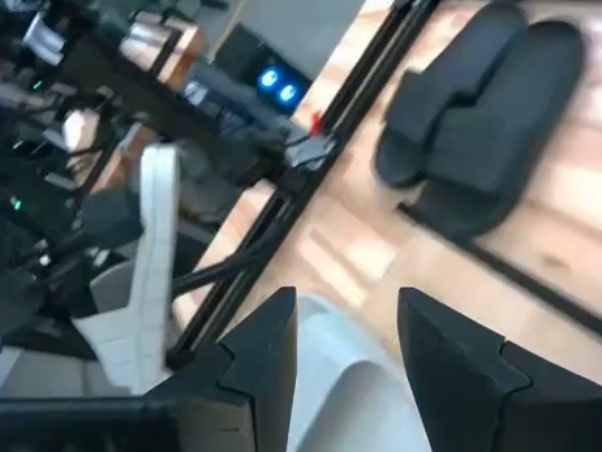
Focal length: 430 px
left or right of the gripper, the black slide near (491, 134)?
right
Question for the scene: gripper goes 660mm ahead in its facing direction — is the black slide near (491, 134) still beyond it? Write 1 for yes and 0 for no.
0
